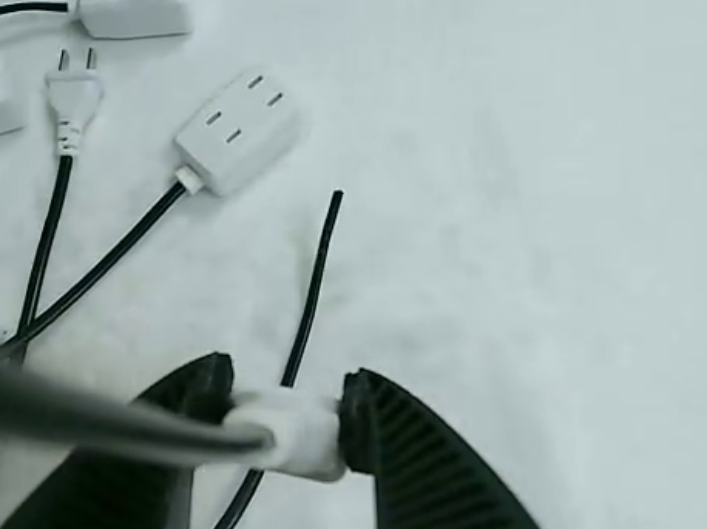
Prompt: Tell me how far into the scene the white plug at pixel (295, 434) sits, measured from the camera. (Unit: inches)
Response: I'd estimate 4.9 in.

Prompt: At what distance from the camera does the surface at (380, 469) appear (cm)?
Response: The camera is 10.5 cm from the surface at (380, 469).

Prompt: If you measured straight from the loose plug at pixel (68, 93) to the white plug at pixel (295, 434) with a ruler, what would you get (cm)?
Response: Close to 22.0 cm.

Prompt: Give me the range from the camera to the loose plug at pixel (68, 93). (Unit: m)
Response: It's about 0.287 m away.

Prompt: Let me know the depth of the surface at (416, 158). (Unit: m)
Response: Estimated at 0.280 m.

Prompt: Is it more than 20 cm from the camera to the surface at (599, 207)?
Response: yes

